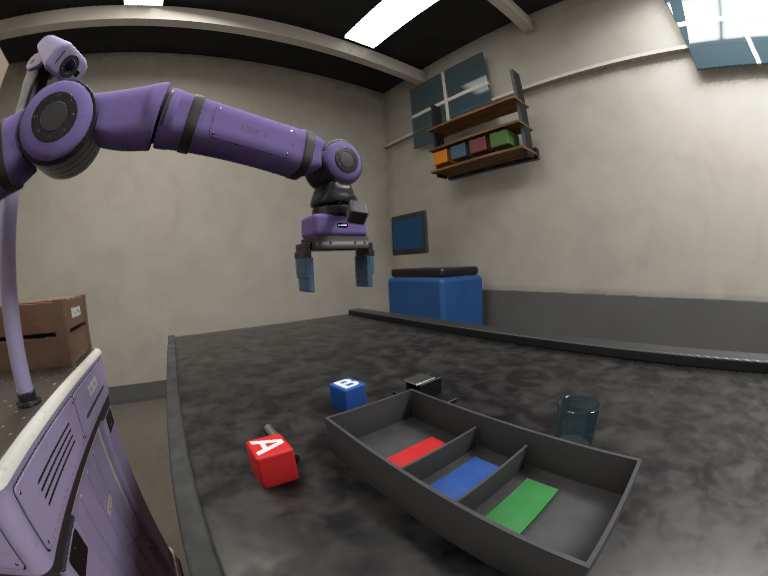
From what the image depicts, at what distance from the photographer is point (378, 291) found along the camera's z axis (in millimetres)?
3950

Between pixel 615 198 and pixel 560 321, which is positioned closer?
pixel 615 198

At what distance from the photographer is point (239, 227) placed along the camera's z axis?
9.518ft

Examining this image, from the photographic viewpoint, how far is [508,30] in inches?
90.49

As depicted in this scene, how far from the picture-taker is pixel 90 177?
1.936m

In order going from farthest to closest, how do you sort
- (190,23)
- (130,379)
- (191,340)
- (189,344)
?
1. (130,379)
2. (190,23)
3. (191,340)
4. (189,344)

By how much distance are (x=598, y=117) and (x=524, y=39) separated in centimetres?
112.0

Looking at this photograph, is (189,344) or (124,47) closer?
(189,344)

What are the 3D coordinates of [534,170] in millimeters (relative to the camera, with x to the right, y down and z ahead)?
(1288, -1005, 2426)

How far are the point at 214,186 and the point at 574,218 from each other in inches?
126.60

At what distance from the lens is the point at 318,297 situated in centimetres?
346.0

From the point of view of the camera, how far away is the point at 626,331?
1873mm

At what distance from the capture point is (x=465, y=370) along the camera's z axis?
0.687 metres

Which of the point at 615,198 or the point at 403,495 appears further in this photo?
the point at 615,198

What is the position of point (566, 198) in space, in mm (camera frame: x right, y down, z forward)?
(1464, -718, 2232)

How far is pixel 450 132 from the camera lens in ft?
9.502

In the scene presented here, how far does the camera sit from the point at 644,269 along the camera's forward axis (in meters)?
1.779

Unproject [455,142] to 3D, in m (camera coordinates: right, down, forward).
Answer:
(0.640, -1.302, 2.635)

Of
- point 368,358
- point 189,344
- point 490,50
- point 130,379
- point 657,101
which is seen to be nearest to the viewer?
point 368,358

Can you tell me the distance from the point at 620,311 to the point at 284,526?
97.29 inches

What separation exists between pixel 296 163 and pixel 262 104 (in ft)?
10.861

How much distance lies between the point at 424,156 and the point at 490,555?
370.7cm

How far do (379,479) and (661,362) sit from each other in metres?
0.667
